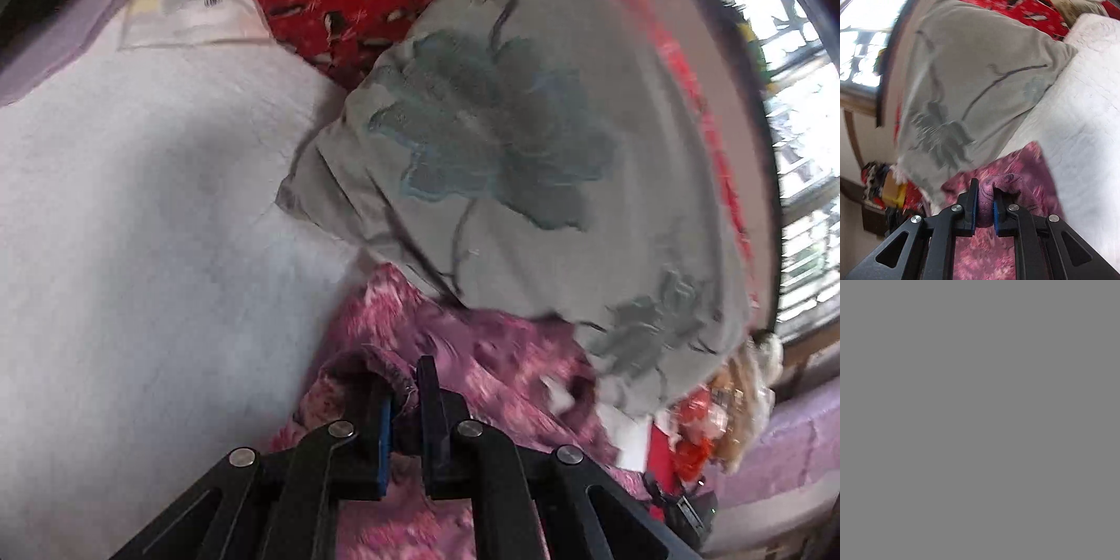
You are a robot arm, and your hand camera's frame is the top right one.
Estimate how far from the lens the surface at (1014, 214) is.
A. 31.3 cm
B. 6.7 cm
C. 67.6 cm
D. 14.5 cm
B

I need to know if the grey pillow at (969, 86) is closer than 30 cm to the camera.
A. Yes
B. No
A

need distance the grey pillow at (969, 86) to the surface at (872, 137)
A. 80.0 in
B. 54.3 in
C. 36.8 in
C

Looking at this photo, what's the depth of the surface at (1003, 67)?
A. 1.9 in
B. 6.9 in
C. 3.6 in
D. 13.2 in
B

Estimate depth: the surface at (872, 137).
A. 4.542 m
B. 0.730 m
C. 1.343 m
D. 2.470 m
B

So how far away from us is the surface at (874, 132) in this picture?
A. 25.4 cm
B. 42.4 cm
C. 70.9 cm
C

